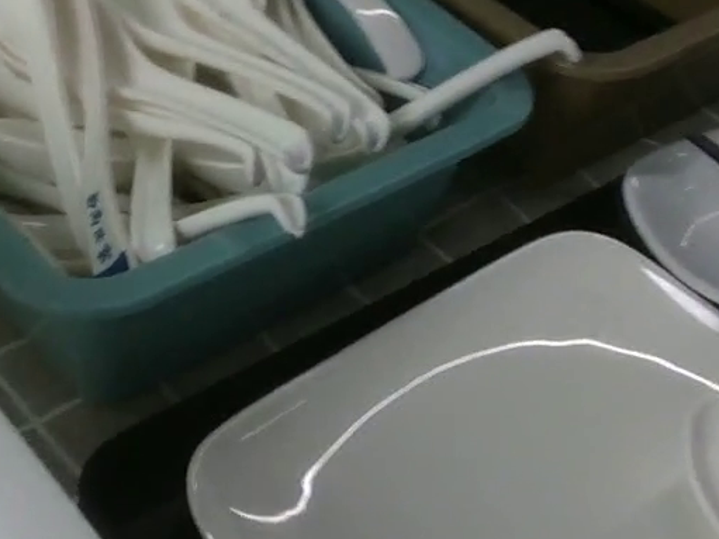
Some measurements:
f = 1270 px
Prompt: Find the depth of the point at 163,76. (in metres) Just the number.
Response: 0.487

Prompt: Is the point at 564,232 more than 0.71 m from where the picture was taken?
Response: No.

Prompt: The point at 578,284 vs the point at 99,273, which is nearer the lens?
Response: point at 99,273

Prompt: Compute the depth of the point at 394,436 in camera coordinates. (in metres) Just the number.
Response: 0.479

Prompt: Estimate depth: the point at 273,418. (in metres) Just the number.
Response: 0.469

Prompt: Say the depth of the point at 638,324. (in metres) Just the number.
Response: 0.525

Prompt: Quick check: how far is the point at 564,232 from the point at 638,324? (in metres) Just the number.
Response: 0.050

